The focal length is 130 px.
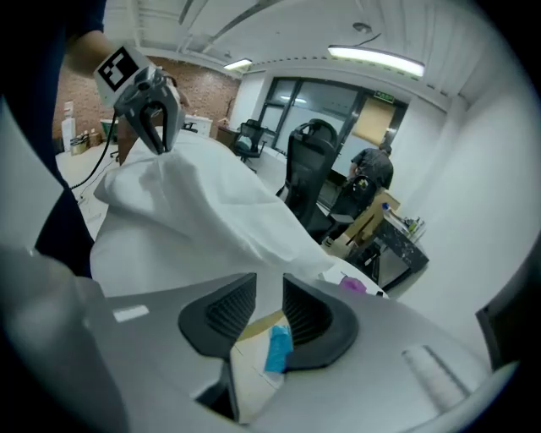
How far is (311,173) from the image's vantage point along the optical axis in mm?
703

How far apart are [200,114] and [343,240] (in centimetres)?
520.1

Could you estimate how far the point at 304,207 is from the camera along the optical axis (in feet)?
2.654

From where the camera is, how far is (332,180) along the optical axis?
252.2cm

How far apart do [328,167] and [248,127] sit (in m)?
2.525

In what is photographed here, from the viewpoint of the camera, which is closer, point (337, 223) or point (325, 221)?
point (337, 223)

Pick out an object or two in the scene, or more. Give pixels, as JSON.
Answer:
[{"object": "cloth", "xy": [195, 211]}]

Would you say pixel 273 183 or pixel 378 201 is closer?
pixel 378 201

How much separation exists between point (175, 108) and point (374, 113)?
300.2cm

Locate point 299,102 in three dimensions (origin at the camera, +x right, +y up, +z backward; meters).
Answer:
(0.690, 2.714, -2.551)

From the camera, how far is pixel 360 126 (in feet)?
6.082

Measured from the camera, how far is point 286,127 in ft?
9.668

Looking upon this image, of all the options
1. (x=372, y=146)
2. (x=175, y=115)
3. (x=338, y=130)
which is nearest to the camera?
(x=175, y=115)

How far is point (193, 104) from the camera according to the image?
9.372 feet

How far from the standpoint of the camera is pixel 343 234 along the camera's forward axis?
2072 mm

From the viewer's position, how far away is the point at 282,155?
3045 millimetres

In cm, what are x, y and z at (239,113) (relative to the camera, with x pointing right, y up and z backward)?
(-106.3, 323.4, -351.4)

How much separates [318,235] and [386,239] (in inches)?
20.91
